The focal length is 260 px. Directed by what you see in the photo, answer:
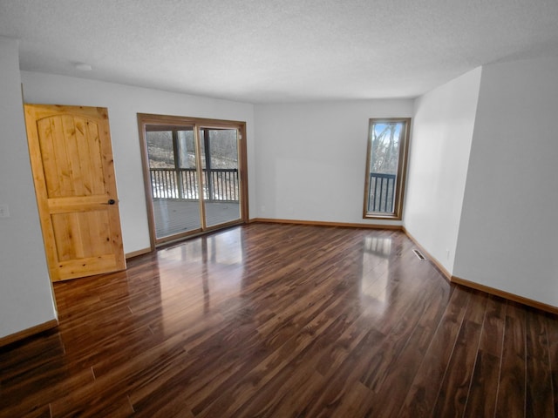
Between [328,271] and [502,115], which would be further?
[328,271]

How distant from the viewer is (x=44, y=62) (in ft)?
8.62

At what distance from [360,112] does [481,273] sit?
3325 millimetres

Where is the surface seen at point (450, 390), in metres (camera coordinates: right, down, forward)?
(1.12, 1.19, 1.72)

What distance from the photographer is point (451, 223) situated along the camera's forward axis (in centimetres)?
323

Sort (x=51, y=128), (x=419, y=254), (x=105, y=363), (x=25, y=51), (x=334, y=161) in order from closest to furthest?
(x=105, y=363), (x=25, y=51), (x=51, y=128), (x=419, y=254), (x=334, y=161)

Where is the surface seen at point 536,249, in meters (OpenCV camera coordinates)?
(2.55, 0.40, 2.62)

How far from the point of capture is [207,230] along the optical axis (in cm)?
507

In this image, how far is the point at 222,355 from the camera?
203 centimetres

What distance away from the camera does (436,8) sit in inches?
64.7

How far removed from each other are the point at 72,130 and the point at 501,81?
4574mm

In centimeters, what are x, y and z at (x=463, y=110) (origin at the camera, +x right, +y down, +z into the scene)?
(211, -113, 302)

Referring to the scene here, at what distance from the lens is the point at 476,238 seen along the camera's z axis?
2.93 m

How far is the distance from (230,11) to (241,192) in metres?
3.98

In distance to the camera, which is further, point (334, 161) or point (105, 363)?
point (334, 161)

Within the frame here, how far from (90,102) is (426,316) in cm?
452

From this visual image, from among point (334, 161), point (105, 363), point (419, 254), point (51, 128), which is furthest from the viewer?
point (334, 161)

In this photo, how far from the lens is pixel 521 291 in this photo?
2.72 meters

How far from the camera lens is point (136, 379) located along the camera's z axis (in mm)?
1825

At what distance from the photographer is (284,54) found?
2.46 metres

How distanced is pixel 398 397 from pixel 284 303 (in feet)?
4.15

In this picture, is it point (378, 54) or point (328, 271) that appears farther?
point (328, 271)

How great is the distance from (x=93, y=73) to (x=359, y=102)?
4125 mm
